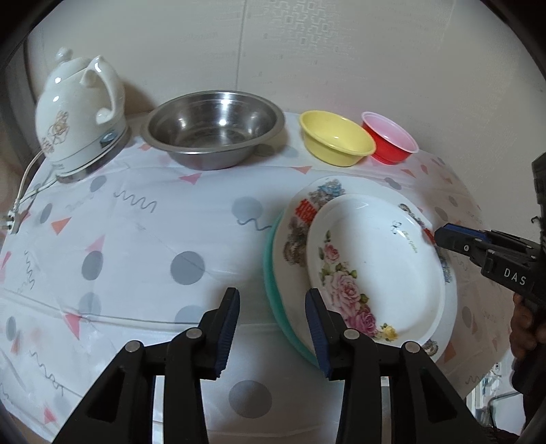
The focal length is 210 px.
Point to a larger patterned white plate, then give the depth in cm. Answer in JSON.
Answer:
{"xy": [300, 219], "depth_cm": 16.6}

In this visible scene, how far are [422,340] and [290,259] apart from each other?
134mm

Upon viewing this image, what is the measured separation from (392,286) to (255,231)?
143 millimetres

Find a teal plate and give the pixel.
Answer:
(273,294)

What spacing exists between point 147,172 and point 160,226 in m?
0.09

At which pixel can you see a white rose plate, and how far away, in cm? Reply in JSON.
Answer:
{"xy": [372, 263], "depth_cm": 18.4}

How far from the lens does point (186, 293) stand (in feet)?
0.50

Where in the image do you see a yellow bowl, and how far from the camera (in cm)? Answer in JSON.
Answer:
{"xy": [336, 137], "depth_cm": 30.1}

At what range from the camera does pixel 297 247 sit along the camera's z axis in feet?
0.50

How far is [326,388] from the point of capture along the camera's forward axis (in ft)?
0.41

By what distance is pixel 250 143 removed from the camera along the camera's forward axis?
183 millimetres

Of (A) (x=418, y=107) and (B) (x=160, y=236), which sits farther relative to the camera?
(A) (x=418, y=107)

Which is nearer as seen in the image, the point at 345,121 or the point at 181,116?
the point at 181,116

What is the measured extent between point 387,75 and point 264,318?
46.6cm

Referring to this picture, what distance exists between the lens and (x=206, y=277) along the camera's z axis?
162mm

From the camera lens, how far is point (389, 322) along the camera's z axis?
0.15m

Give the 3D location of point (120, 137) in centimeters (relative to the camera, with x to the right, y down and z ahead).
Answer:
(-22.2, -14.6, 22.0)

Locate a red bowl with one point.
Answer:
(391, 137)

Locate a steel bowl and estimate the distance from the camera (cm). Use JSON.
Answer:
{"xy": [213, 128], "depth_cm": 26.5}

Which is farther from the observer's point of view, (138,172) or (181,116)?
(181,116)

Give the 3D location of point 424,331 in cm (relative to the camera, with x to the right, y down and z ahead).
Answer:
(13.2, 8.1, 13.3)

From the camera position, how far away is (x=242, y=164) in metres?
0.24

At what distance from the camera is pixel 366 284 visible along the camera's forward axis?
171 mm
